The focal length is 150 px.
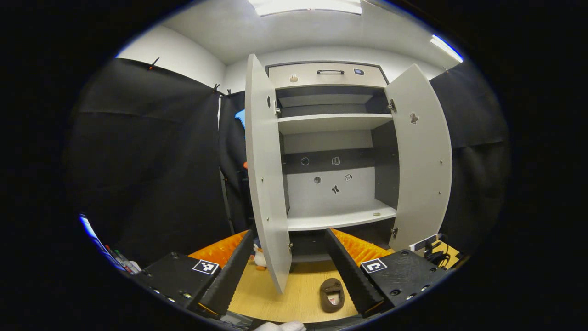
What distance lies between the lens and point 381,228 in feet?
1.942

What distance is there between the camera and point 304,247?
2.055ft

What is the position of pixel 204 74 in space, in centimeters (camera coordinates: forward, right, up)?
(137.3, -123.3, 148.6)

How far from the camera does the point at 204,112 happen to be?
1069mm

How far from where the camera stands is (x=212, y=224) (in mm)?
1088

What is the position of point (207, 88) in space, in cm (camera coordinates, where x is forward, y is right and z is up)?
(103.3, -80.9, 86.2)

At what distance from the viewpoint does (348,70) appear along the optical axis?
0.540 metres

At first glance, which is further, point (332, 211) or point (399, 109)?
point (332, 211)

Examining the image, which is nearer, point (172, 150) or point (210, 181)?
point (172, 150)

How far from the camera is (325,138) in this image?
782 mm

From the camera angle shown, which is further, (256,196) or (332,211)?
(332,211)

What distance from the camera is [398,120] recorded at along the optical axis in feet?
1.454

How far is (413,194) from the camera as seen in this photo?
378mm

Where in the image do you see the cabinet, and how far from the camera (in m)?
(335, 151), 0.777 m

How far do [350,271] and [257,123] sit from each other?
320mm

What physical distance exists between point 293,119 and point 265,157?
284 mm

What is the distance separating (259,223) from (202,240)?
109.4 centimetres

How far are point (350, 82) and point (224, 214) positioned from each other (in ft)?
5.093
